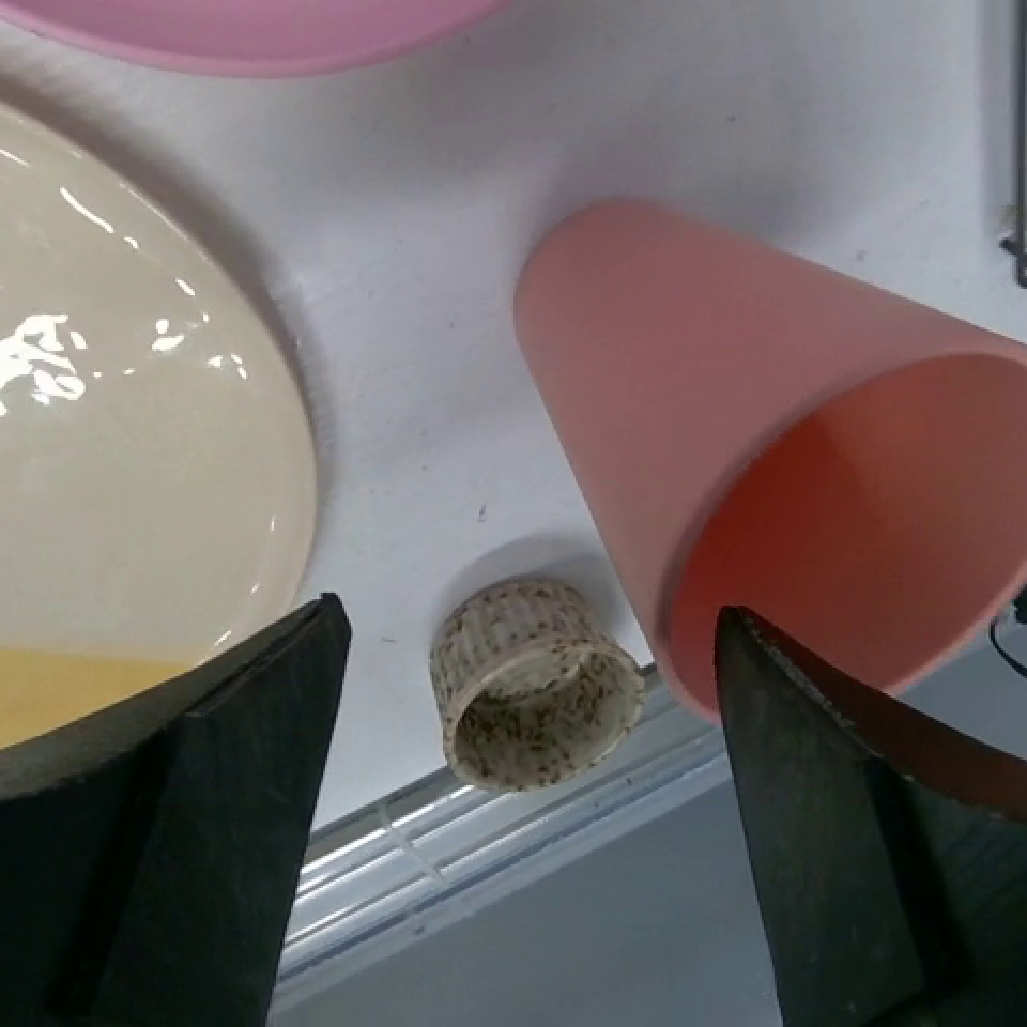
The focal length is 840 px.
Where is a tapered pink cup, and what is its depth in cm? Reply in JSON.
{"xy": [801, 448], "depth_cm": 21.7}
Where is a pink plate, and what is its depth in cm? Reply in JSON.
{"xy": [206, 37], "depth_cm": 16.1}
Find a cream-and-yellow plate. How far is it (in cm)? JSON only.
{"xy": [101, 482], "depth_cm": 21.9}
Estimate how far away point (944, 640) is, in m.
0.176
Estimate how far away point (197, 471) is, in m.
0.225
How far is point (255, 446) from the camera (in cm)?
22.6
